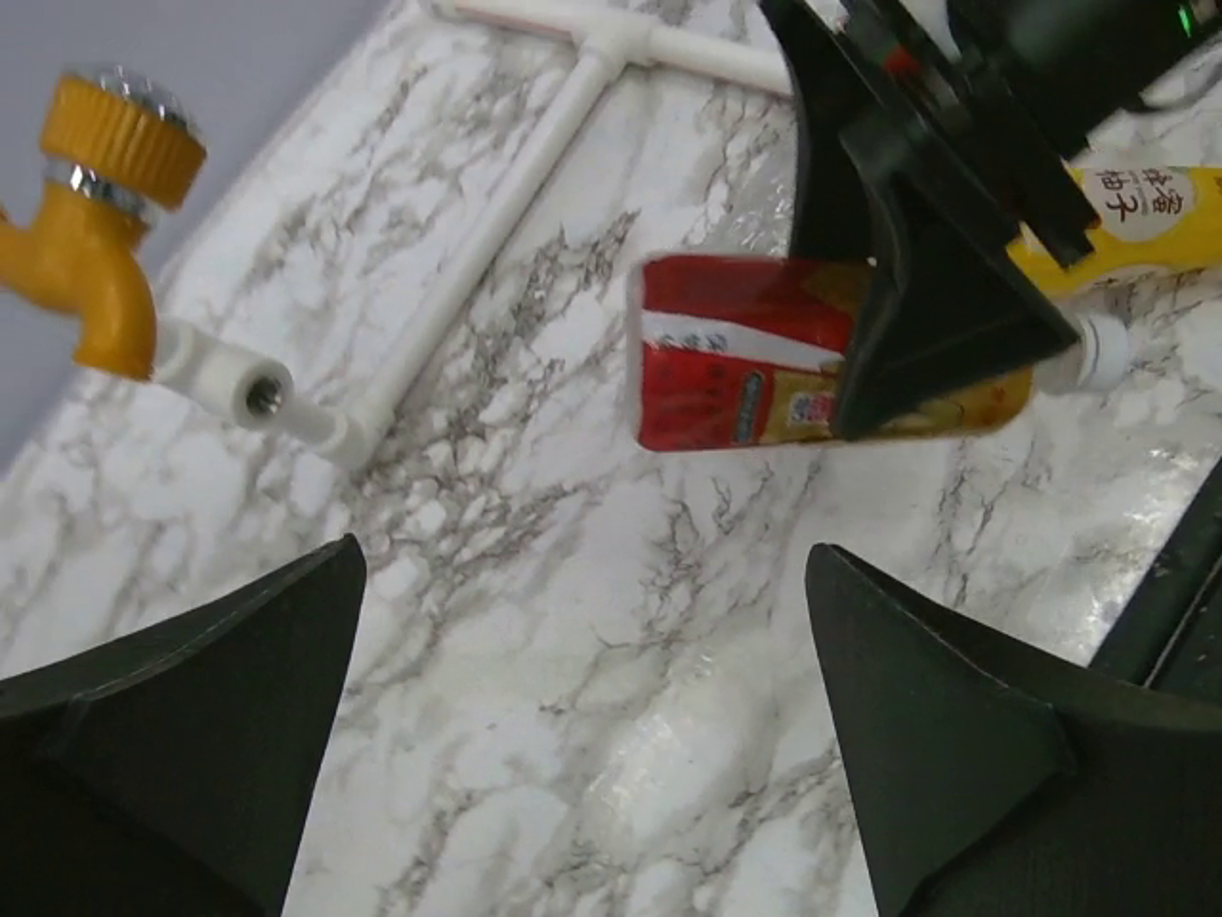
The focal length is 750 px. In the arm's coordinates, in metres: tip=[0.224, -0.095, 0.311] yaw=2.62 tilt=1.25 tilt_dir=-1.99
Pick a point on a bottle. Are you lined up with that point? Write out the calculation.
Bottle: pixel (734, 356)
Where the gripper would land if it went straight down: (757, 683)
Error right in the picture ≈ 0.023 m (measured parallel to the ground, though from here the point appears left of the landing spot)
Error up in the picture ≈ 0.085 m
Picture right, in the arm's axes = (cos(yaw), sin(yaw)) = (cos(2.62), sin(2.62)) = (-0.867, 0.498)
Picture up, in the arm's axes = (-sin(yaw), cos(yaw)) = (-0.498, -0.867)
Move = error right × picture right + error up × picture up = 0.023 × (-0.867, 0.498) + 0.085 × (-0.498, -0.867) = (-0.062, -0.062) m
New position = tip + move = (0.224, -0.095) + (-0.062, -0.062) = (0.162, -0.157) m
Length of the move = √((-0.062)² + (-0.062)²) = 0.088 m
Lined up (within 0.02 m)? 0.088 ≥ 0.02, so no
